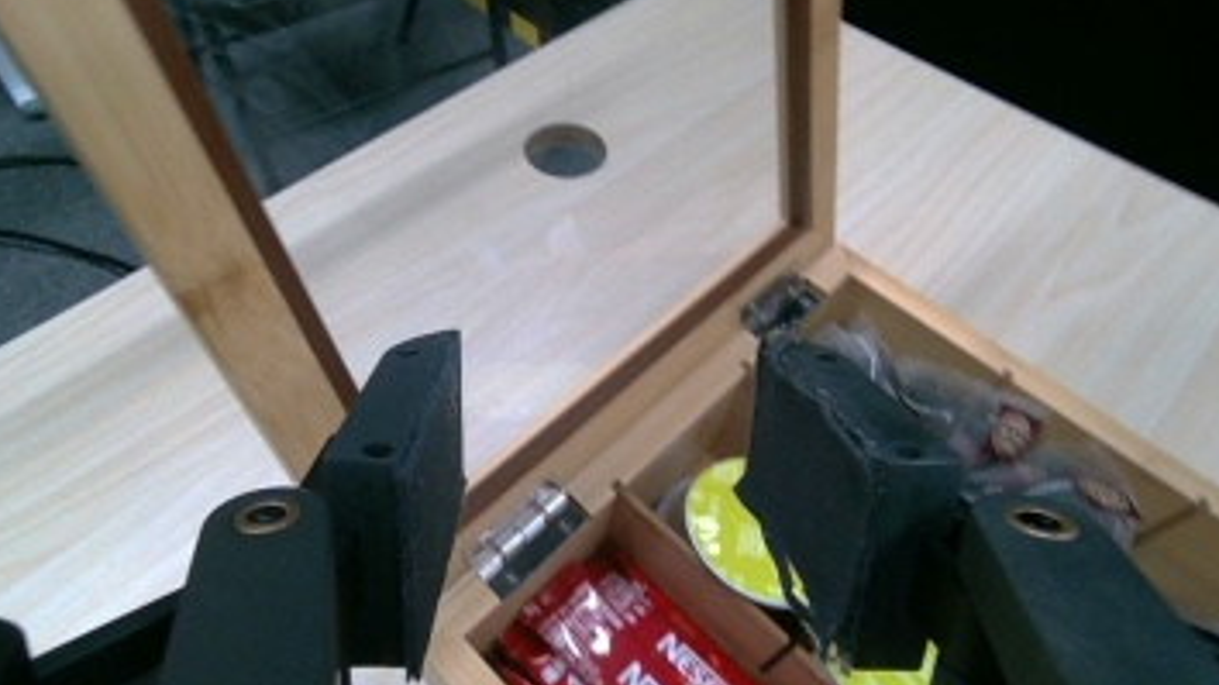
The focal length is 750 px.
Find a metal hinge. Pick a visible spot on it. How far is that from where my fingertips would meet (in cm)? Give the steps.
Where the fingertips would meet: at (610, 407), depth ≈ 11.4 cm
Metal hinge: at (528, 528), depth ≈ 23.4 cm
Ahead = object depth − fingertip depth = 23.4 − 11.4 = 12.0 cm
Right of the fingertips ≈ -1.5 cm
Down from the fingertips ≈ 4.6 cm
Straight-line distance = √(ahead² + right² + down²) = √(12.0² + (-1.5)² + 4.6²) = 12.9 cm
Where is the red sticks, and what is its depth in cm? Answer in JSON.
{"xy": [645, 676], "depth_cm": 22.6}
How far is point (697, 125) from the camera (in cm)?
24.9
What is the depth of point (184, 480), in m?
0.32
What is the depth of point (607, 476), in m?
0.24
